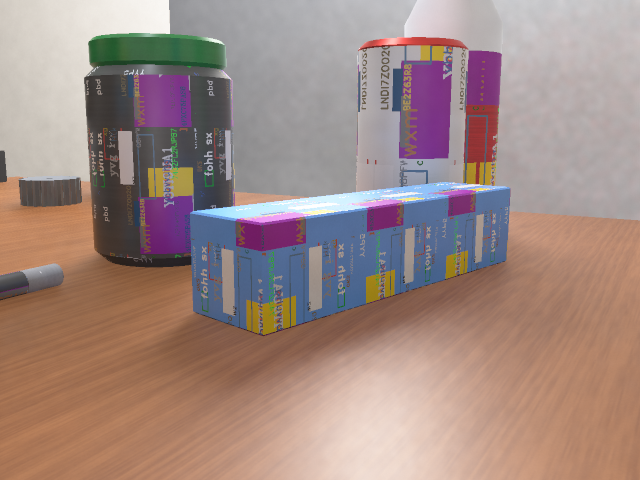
Input: Which is closer to where the photo was taken from, the jar at pixel (x=156, y=143) or the box at pixel (x=340, y=250)?
Output: box
Input: Which sits in front relative to the camera, the spot at (x=183, y=457) or the spot at (x=10, y=283)?
Output: spot at (x=183, y=457)
Input: What's farther from the viewpoint: the can at pixel (x=410, y=112) or the gear at pixel (x=50, y=191)?
Output: gear
Input: Which is further off, the spot at (x=342, y=125) or the spot at (x=273, y=253)?
Output: spot at (x=342, y=125)
Input: i need the depth for the spot at (x=368, y=359)
Measure in cm. Leave out the unit.
Output: 21.0
